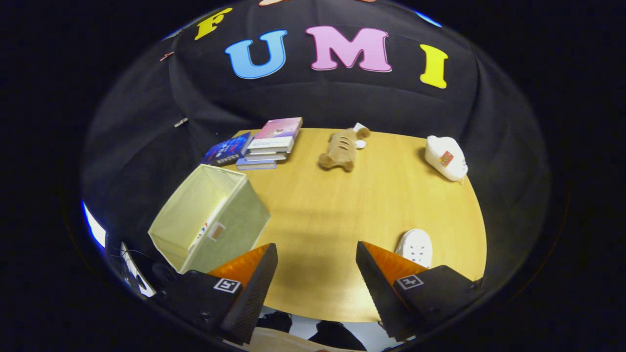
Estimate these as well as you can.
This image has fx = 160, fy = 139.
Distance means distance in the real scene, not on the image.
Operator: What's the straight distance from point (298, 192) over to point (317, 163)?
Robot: 0.152 metres.
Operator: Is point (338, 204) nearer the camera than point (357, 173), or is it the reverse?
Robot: Point (338, 204).
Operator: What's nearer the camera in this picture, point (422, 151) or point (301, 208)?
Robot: Point (301, 208).
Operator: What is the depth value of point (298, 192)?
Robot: 0.467 metres.
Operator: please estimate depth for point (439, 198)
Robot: 0.387 metres.
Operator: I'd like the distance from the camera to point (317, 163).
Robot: 0.557 metres.
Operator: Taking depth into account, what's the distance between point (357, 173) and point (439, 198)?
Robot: 0.288 metres.
